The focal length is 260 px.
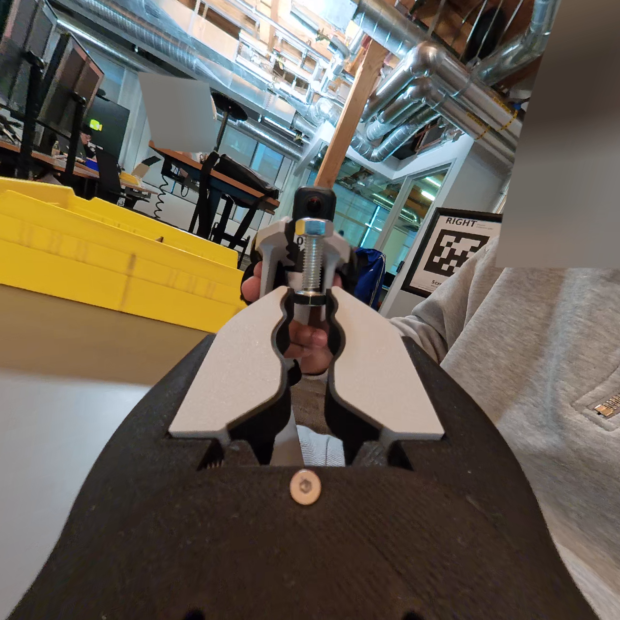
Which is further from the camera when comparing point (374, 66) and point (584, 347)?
point (374, 66)

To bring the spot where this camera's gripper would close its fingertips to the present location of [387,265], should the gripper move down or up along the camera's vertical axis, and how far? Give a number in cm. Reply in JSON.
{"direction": "up", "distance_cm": 79.0}

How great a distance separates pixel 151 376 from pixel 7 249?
0.673 ft

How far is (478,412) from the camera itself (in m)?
0.07

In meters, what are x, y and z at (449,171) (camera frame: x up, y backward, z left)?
(1.547, -2.901, -1.558)

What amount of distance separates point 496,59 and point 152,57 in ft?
19.04

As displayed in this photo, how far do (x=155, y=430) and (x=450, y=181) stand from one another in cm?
348.1

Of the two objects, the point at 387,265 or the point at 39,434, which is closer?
the point at 39,434

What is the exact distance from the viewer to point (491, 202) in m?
2.88

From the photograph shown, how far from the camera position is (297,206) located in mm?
277

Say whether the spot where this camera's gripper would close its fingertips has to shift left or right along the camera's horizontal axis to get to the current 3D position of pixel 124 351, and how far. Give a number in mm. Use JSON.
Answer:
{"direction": "left", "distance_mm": 186}

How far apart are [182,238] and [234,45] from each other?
4.77 m

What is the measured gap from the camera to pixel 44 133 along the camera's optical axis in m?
3.13

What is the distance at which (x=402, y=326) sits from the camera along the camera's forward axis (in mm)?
361

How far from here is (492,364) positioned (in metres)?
0.25

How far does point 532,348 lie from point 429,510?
259 mm

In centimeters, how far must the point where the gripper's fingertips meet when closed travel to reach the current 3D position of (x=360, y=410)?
8.5

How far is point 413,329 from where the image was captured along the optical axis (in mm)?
365

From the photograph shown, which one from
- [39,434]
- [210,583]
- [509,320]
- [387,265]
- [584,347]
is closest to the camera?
[210,583]

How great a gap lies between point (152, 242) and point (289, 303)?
0.26 m

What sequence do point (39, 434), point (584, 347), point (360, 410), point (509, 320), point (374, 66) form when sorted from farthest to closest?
point (374, 66), point (509, 320), point (584, 347), point (39, 434), point (360, 410)

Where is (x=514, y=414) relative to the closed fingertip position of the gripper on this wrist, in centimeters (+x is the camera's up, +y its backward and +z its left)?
(-10.0, -8.0, -17.8)

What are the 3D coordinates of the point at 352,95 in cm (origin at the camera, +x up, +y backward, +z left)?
(210.0, -255.0, -41.3)

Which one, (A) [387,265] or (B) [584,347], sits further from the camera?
(A) [387,265]

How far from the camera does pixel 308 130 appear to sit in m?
4.53

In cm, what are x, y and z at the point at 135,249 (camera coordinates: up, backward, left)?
(6.9, -29.9, 20.1)

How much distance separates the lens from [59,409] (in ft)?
0.59
